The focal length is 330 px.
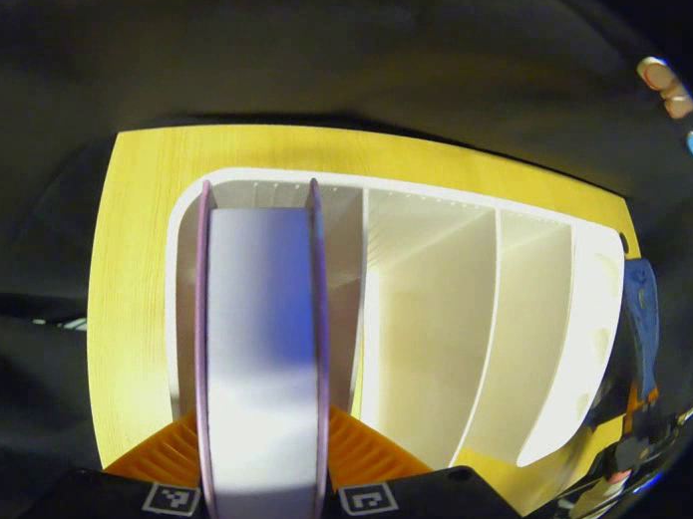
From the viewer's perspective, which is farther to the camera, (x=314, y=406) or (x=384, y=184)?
(x=384, y=184)

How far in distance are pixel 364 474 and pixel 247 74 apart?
0.318m

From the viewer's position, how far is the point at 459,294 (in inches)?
8.05

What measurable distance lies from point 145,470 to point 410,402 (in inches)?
8.91

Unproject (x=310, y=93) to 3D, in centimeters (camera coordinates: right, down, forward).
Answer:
(-2.5, -18.8, 27.7)

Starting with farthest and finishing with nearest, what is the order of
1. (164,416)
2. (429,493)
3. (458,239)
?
(164,416), (458,239), (429,493)

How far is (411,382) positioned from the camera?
0.252 metres

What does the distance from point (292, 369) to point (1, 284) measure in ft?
1.517

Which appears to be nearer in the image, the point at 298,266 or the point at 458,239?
the point at 298,266

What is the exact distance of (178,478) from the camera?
6.8 centimetres

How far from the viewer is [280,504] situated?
7.5cm

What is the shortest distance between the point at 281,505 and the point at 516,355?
23.7 centimetres

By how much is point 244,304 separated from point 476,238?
0.150 meters

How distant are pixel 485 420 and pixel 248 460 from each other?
267 millimetres

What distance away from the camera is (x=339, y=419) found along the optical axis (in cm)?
12.4

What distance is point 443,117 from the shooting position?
32.9cm

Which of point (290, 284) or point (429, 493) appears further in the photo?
point (290, 284)

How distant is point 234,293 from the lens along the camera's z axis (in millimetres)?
99

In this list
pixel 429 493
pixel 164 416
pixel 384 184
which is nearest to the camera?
pixel 429 493

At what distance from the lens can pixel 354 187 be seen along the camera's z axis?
14.6cm

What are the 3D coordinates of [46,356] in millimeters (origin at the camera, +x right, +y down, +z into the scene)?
(-526, 200, 357)

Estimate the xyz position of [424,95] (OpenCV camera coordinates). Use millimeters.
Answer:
(90, -187, 281)

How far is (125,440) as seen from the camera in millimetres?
239
